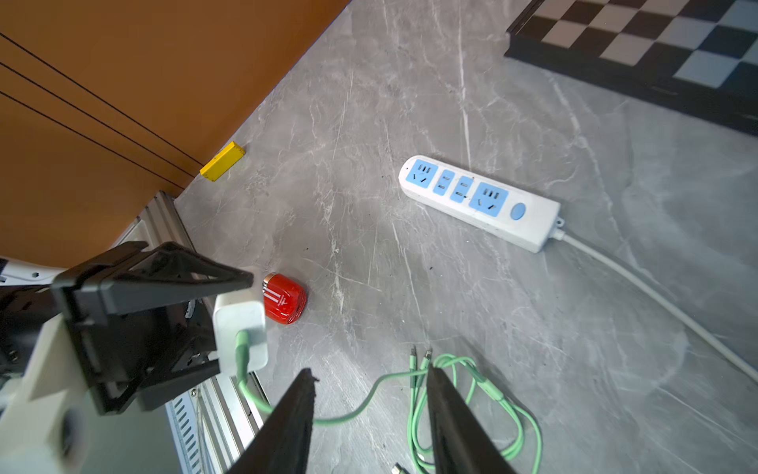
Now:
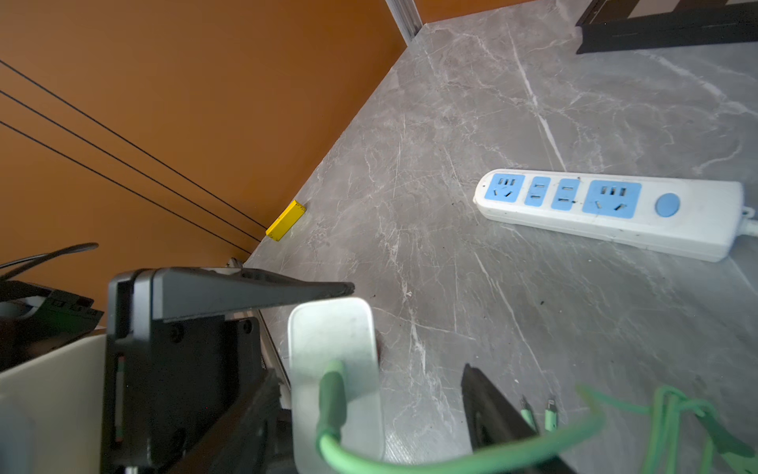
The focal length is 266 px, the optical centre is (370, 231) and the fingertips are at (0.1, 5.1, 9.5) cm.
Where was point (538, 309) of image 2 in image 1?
[427, 273]
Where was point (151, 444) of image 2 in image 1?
[124, 370]
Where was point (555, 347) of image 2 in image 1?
[432, 300]
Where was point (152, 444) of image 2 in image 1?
[125, 370]
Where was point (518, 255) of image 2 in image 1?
[423, 230]
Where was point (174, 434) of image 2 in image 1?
[137, 361]
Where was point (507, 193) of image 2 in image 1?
[422, 179]
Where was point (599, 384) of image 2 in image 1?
[451, 325]
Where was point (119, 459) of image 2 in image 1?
[101, 379]
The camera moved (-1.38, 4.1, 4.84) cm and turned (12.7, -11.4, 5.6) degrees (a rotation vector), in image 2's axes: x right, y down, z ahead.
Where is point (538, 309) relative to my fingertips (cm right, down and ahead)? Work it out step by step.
In image 1: (427, 273)
Lens distortion: small
Corrected for the turn = (427, 273) rotated by (-12.7, 11.4, -5.6) degrees = (499, 333)
Parallax in x = 499 - 538 = -39 px
Pixels from centre = 499 - 370 = 129 px
Depth = (focal length · move right - pixels from centre · move ahead) / parallax = (266 · (-1.38) - 129 · 4.84) / (-39) = (-367.08 - 624.36) / (-39) = -991.44 / (-39) = 25.4 cm
Right of the camera ≈ 16.0 cm
Down from the camera ≈ 7.0 cm
From the fingertips = (right, down, depth) - fingertips = (16.0, 7.0, 25.4) - (0.1, 5.1, 9.5) = (15.9, 1.9, 15.9) cm
Would closing now pinch that exact spot? no
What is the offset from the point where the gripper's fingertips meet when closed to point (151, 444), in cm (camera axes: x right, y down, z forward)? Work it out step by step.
In image 1: (124, 370)
Lens distortion: small
Corrected for the turn = (124, 370) rotated by (-12.7, 11.4, -5.6) degrees = (197, 449)
Parallax in x = 197 - 151 = 46 px
Pixels from centre = 197 - 370 = -173 px
Depth = (focal length · move right - pixels from centre · move ahead) / parallax = (266 · (-1.38) - (-173) · 4.84) / 46 = (-367.08 - (-837.32)) / 46 = 470.24 / 46 = 10.2 cm
Right of the camera ≈ -8.4 cm
Down from the camera ≈ 7.6 cm
From the fingertips = (right, down, depth) - fingertips = (-8.4, 7.6, 10.2) - (0.1, 5.1, 9.5) = (-8.5, 2.5, 0.7) cm
Would closing now pinch that exact spot? no
